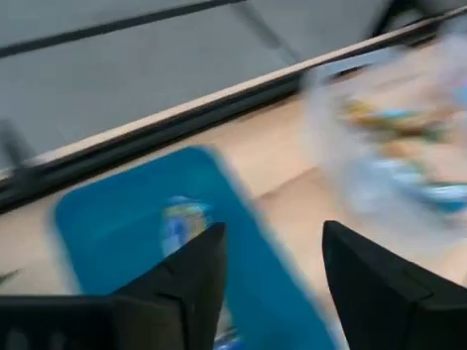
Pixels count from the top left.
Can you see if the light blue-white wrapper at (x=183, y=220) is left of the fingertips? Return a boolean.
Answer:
true
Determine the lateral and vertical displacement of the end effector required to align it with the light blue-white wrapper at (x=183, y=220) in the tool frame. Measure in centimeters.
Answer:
left: 6.7 and down: 7.3
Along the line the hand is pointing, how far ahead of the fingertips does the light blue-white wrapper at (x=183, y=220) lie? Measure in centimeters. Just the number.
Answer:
15.7
